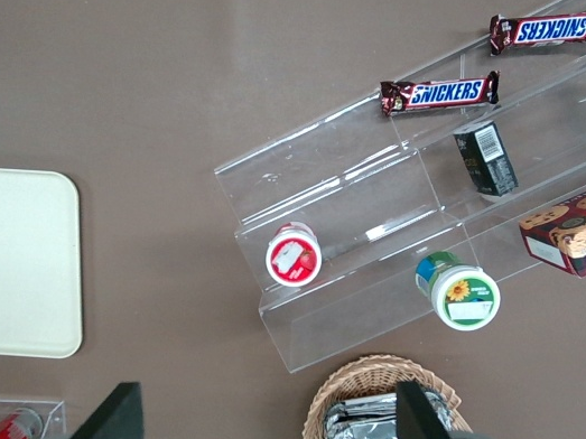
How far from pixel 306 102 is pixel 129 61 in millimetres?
220

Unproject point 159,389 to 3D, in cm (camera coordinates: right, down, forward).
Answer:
(-18.4, 23.5, 61.2)

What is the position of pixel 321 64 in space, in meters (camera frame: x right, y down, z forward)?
(0.034, -0.187, 0.540)

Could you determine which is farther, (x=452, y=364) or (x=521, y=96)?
(x=452, y=364)

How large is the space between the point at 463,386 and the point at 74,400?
0.54m

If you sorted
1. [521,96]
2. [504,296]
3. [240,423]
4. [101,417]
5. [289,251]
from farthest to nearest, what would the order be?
1. [240,423]
2. [504,296]
3. [521,96]
4. [289,251]
5. [101,417]

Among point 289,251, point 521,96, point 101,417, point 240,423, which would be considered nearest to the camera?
point 101,417

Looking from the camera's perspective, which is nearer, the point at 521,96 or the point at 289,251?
the point at 289,251

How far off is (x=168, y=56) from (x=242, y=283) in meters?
0.30

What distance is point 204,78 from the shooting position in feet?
1.80

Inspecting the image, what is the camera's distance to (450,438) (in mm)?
103

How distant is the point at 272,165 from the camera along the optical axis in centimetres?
55.7

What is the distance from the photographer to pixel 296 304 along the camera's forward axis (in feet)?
1.85

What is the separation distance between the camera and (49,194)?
579 millimetres

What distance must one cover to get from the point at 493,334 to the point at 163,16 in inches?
22.70

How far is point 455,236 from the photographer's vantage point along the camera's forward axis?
48.8 cm

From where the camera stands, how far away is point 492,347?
584 mm

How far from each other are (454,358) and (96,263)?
492 mm

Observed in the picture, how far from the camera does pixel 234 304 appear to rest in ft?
1.94

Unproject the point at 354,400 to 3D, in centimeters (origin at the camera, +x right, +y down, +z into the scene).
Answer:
(7.8, 23.0, 55.6)

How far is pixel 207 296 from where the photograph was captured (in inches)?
23.30

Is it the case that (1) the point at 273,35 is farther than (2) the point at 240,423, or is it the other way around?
(2) the point at 240,423

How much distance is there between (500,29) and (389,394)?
45.8 cm
